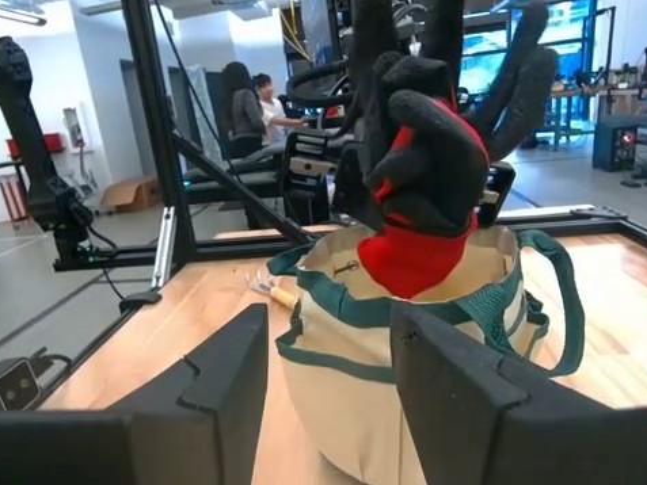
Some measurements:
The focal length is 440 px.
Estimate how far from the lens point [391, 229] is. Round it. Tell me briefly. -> The camera depth at point [391, 229] is 27 cm.
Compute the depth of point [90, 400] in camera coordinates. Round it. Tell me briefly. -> Along the camera's viewing axis, point [90, 400] is 41 cm out.
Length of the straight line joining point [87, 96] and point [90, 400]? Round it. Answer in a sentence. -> Measured in 3D, the distance from point [87, 96] to point [90, 400] is 563 cm.
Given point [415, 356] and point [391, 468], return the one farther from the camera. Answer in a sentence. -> Of point [415, 356] and point [391, 468], the more distant from the viewpoint is point [391, 468].
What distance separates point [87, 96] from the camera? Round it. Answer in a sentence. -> From where the picture was taken, point [87, 96] is about 503 cm away.
